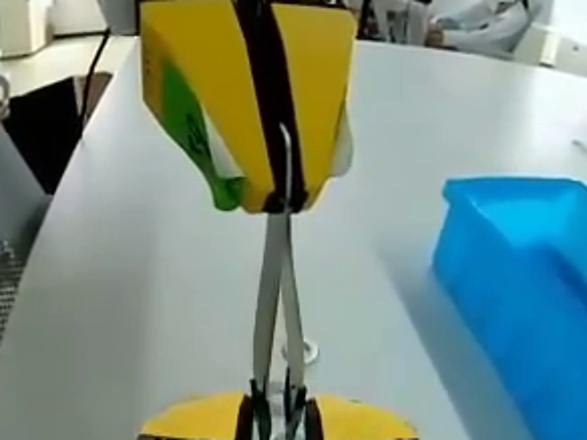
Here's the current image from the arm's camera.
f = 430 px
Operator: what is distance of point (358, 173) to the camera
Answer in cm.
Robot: 32.5
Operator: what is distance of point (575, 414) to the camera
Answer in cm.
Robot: 12.4
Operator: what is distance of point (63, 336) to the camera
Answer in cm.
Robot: 17.0
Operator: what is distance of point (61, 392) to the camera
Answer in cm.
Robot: 14.6
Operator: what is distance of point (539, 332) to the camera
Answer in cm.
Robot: 15.0
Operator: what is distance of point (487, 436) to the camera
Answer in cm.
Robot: 14.9
